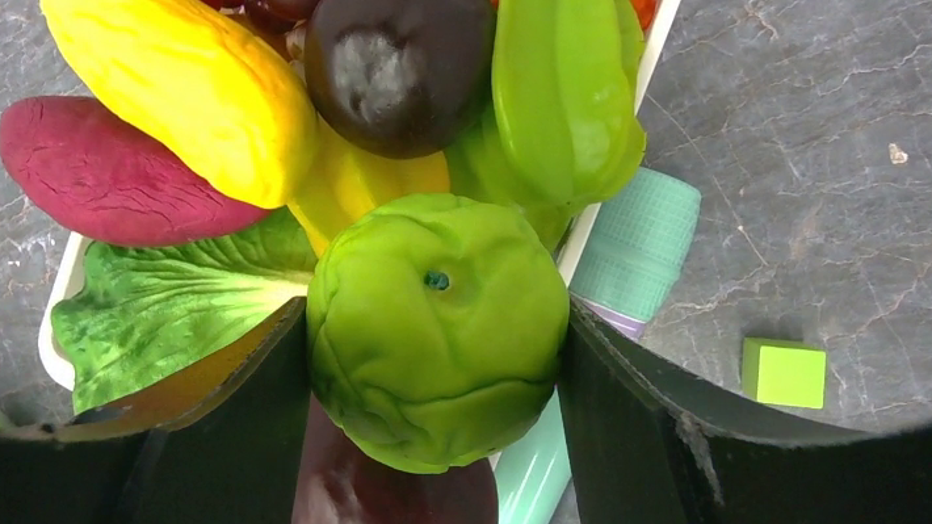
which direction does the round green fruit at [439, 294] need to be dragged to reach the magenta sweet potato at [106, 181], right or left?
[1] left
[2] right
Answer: 1
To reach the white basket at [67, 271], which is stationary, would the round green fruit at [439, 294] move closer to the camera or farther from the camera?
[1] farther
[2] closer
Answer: 1
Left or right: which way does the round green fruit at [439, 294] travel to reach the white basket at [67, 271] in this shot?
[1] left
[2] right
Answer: 1
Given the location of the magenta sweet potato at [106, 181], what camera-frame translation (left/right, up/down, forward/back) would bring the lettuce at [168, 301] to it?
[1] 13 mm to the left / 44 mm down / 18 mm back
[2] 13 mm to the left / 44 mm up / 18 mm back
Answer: 2
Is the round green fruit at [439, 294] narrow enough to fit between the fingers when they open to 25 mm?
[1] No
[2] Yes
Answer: 1
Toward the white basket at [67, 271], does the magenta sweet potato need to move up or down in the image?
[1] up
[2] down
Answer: 2
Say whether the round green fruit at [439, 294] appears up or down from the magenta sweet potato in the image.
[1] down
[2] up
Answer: 1
